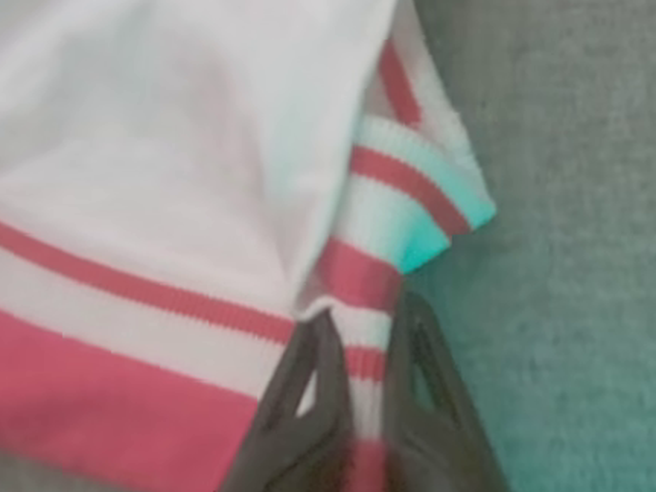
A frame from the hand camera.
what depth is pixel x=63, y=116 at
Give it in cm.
12.6 cm

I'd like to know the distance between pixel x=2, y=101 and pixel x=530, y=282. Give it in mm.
92 mm

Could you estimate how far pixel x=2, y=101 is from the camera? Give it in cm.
12.9 cm

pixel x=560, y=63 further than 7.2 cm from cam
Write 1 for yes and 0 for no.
1

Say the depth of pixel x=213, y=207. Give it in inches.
4.5 in

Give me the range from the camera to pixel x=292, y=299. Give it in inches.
4.0 in

